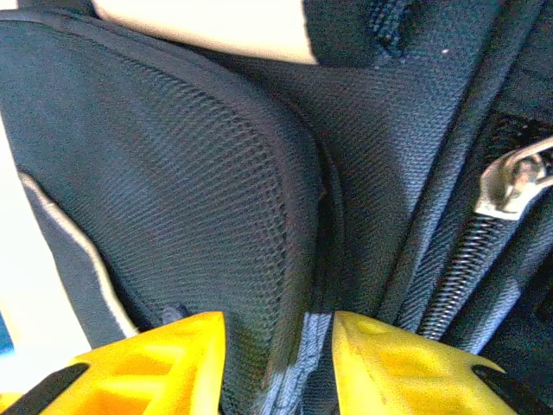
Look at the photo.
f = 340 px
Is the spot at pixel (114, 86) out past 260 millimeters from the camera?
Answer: no
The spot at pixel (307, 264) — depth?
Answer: 78 millimeters
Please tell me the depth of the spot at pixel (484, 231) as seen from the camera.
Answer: 70 millimeters
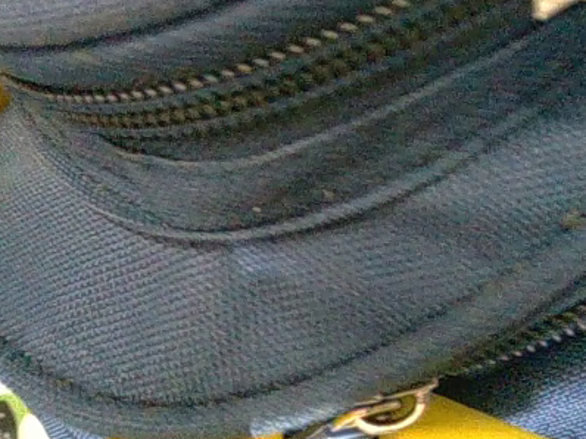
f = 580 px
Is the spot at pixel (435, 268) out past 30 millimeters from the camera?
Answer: yes
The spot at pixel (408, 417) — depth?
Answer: 74 millimeters
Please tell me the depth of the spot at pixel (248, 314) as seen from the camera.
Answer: 71 millimeters
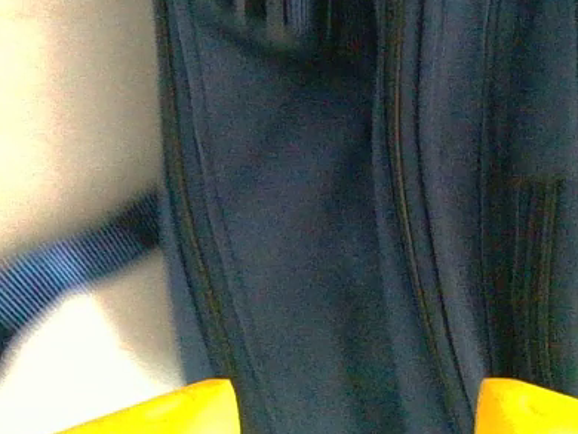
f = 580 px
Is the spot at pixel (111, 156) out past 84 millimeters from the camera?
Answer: yes
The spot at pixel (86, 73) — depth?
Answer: 184 millimeters
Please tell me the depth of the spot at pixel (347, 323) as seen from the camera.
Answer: 157 millimeters
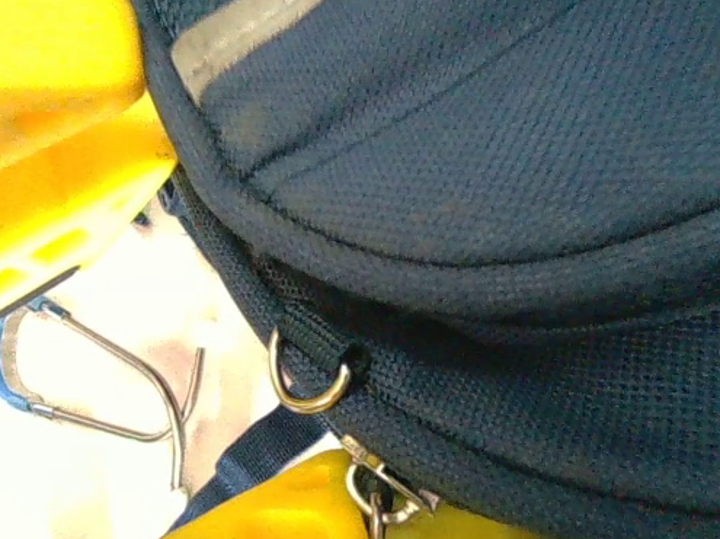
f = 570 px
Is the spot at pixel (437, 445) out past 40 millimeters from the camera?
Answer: yes
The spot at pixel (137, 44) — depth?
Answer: 72 millimeters
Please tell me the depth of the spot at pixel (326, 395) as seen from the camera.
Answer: 67 millimeters
